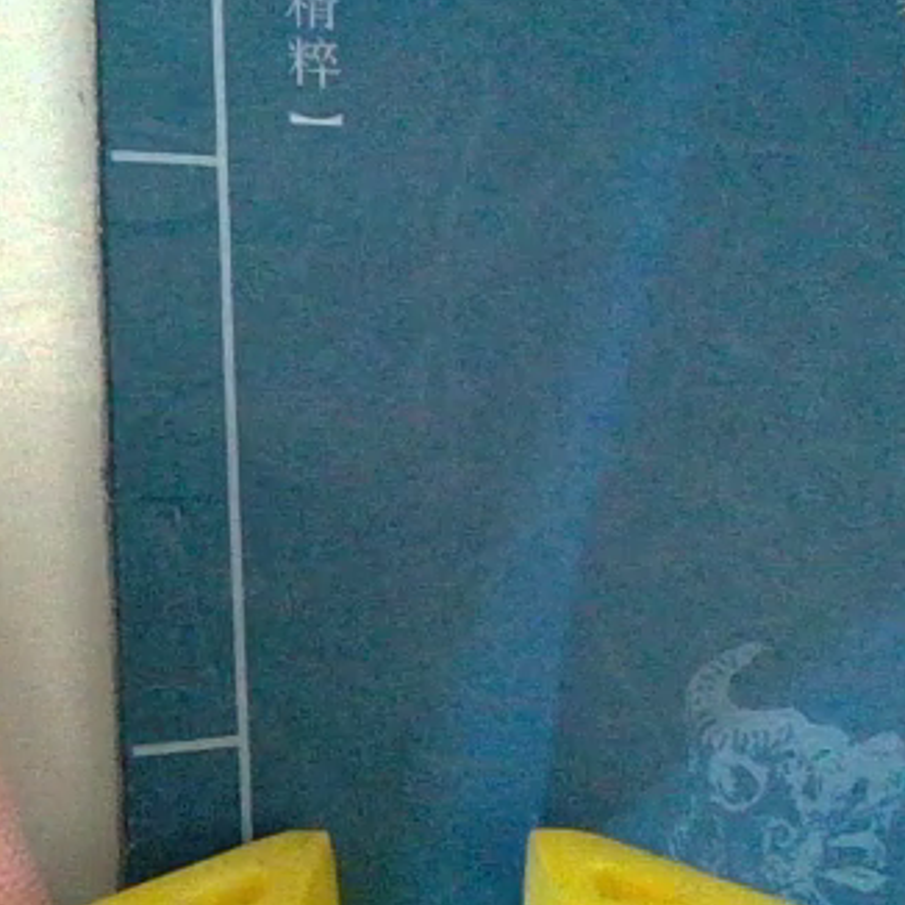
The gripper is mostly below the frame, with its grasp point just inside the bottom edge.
The lateral correction needed for the blue book @ [628, 373] is to the right.
Along the tool axis, the blue book @ [628, 373] sits beyond the tool tip by 0.024 m.
To point straight at the blue book @ [628, 373], the robot's hand shifts in its camera picture up.
